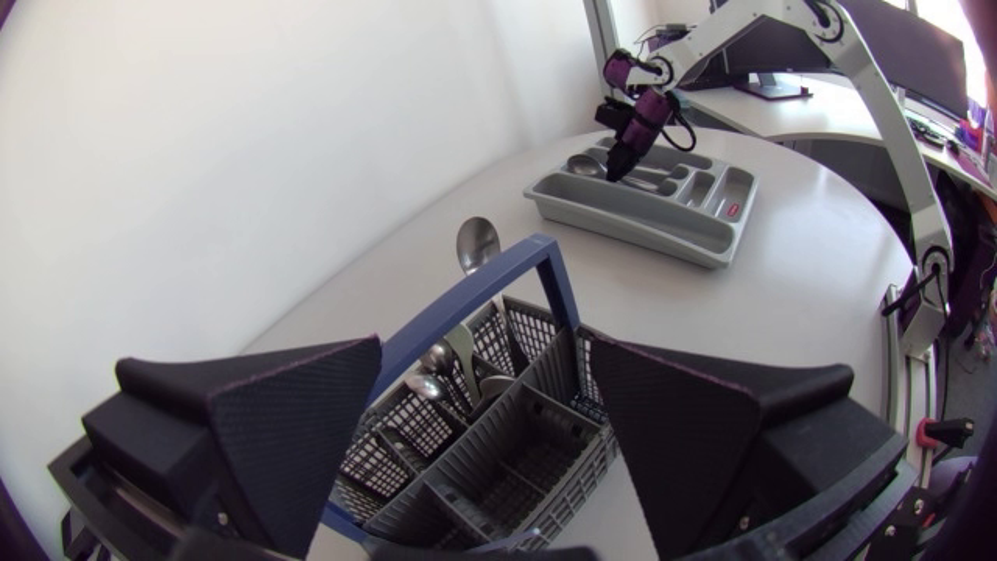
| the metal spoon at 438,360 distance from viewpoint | 11 in |
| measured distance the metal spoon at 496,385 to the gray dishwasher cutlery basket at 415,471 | 3 in |
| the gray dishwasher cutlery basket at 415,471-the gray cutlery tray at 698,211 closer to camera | The gray dishwasher cutlery basket |
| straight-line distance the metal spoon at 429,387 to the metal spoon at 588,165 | 21 in |
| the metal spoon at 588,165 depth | 25 in |
